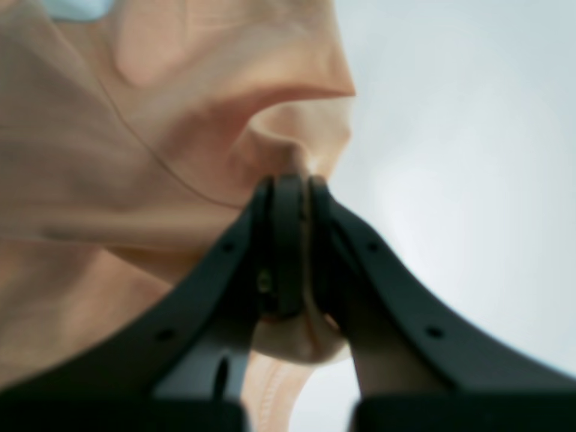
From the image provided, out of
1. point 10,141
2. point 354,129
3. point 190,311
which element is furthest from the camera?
point 354,129

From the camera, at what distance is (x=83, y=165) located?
0.157 m

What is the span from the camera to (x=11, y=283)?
15.9cm

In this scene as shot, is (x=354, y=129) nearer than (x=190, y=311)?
No

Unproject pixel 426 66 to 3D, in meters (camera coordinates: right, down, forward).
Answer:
(0.092, -0.098, 0.212)

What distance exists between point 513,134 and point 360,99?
0.123 meters

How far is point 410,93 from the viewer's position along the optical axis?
0.697 ft

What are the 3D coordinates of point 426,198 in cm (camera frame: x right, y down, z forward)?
(9.8, -1.2, 22.8)

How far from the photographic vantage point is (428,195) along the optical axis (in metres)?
0.227

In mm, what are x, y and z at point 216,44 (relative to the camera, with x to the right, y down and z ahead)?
(-35, -85, 164)

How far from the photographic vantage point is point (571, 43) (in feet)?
0.761

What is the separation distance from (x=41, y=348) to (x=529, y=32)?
1.157ft

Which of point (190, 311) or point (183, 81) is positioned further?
point (183, 81)

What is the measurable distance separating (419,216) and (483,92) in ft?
0.319

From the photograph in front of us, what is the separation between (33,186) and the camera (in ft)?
0.513

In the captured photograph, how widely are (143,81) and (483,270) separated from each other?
261 millimetres

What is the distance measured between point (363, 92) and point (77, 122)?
158 mm

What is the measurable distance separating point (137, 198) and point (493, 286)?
0.854 feet

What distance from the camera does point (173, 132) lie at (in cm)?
16.1

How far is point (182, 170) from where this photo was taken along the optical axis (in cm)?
16.4

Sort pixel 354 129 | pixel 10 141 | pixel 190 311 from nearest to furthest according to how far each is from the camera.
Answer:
pixel 190 311 < pixel 10 141 < pixel 354 129

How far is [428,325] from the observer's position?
6.0cm

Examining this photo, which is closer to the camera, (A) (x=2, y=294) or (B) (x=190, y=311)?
(B) (x=190, y=311)
